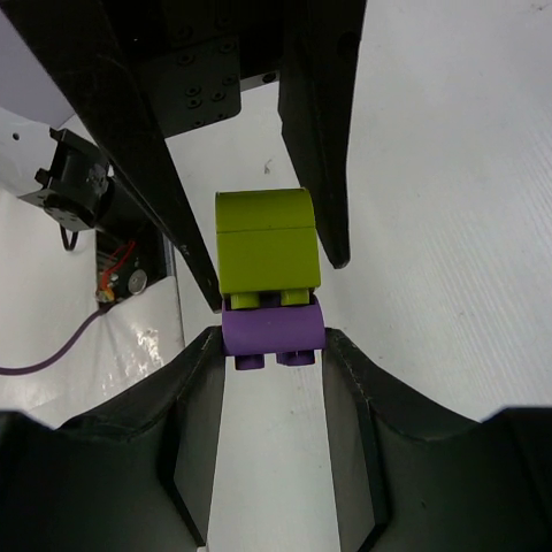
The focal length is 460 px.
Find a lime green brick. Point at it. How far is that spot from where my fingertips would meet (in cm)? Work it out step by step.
Where the fingertips would meet: pixel (273, 337), depth ≈ 14.9 cm
Lime green brick: pixel (262, 259), depth ≈ 14.1 cm
Ahead = object depth − fingertip depth = 14.1 − 14.9 = -0.8 cm
Right of the fingertips ≈ -0.3 cm
Down from the fingertips ≈ -2.5 cm
Distance = √(ahead² + right² + down²) = √((-0.8)² + (-0.3)² + (-2.5)²) = 2.6 cm
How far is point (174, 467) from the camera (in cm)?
7.9
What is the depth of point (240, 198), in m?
0.146
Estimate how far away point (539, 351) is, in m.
0.294
